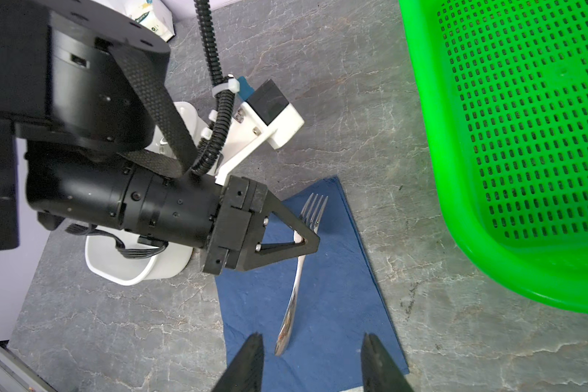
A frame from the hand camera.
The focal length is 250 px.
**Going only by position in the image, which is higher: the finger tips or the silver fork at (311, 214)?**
the silver fork at (311, 214)

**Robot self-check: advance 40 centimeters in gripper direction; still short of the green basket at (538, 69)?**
nope

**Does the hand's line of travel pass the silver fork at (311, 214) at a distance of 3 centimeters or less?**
nope

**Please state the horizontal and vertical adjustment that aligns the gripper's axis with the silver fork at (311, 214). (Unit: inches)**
0.1 right; 2.3 down

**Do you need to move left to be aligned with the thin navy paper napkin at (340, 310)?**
nope

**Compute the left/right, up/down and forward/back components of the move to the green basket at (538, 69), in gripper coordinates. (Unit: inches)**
8.8 right; 3.5 up; 8.2 forward

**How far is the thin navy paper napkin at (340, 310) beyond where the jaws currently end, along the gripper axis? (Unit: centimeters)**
12.5

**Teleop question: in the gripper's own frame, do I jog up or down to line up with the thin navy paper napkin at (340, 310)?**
down

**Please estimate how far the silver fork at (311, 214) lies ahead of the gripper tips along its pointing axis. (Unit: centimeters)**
20.4

